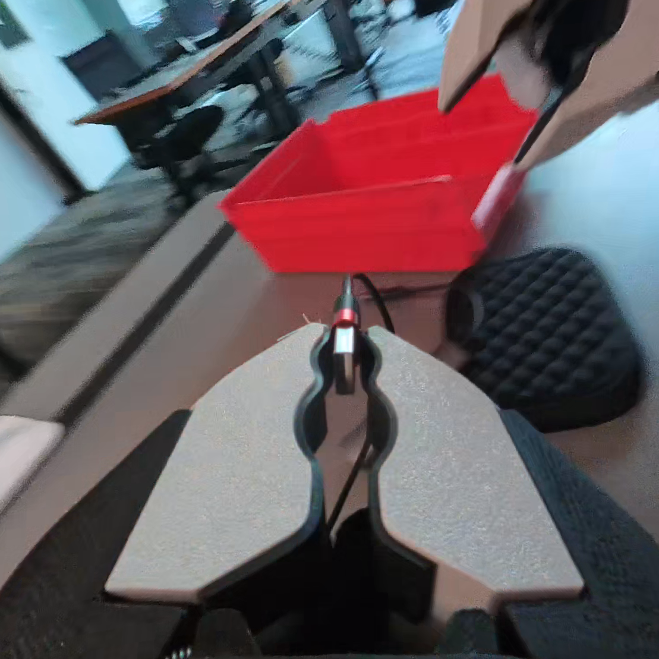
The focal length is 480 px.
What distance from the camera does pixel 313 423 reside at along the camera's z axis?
0.319 ft

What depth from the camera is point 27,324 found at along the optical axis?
9.838 feet

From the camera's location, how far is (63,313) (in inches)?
114.35

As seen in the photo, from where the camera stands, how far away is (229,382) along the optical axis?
0.338 ft

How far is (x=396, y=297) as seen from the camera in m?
0.47

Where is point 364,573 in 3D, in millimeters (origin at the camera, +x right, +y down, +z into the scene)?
(22, 149, 275)

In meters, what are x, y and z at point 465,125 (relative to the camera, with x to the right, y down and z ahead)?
(0.156, -0.225, 0.557)

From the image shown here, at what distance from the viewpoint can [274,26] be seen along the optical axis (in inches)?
115.47

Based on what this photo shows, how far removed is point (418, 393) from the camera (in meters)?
0.10

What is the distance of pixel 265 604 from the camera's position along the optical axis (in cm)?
6.6

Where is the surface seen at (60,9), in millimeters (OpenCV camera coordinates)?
(-2553, -3012, 5002)

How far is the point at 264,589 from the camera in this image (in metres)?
0.07
